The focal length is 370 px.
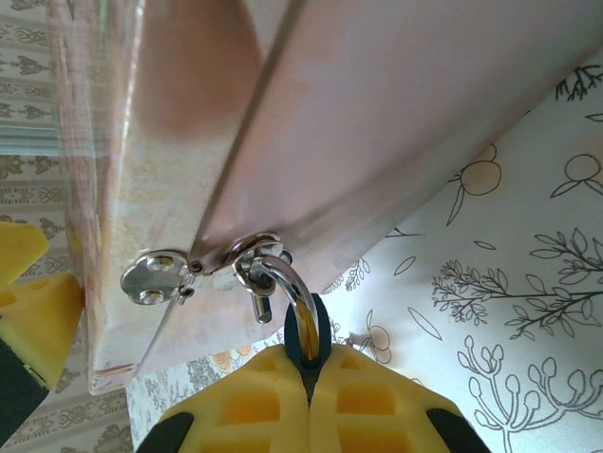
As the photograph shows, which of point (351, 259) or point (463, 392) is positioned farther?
point (351, 259)

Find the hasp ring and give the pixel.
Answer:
[247, 253]

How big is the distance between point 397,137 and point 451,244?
4.6cm

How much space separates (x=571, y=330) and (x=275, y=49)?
0.284ft

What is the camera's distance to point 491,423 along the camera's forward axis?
10.0cm

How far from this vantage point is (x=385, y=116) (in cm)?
6.6

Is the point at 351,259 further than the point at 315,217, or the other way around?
the point at 351,259

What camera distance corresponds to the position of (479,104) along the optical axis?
0.08m

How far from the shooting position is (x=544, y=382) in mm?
88

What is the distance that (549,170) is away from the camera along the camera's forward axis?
0.08 meters

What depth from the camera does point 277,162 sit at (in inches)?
2.57

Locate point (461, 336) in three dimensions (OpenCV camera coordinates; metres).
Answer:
(0.046, 0.031, 0.105)

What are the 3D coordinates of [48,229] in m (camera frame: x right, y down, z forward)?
(-0.497, 0.006, 0.726)

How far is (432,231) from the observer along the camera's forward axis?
11.0 centimetres

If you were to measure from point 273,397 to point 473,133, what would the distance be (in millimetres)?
73

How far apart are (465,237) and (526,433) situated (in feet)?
0.17

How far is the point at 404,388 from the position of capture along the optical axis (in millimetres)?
69

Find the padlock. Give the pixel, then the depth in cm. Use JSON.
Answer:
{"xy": [308, 337], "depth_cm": 8.5}

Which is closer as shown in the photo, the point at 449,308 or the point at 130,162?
the point at 130,162
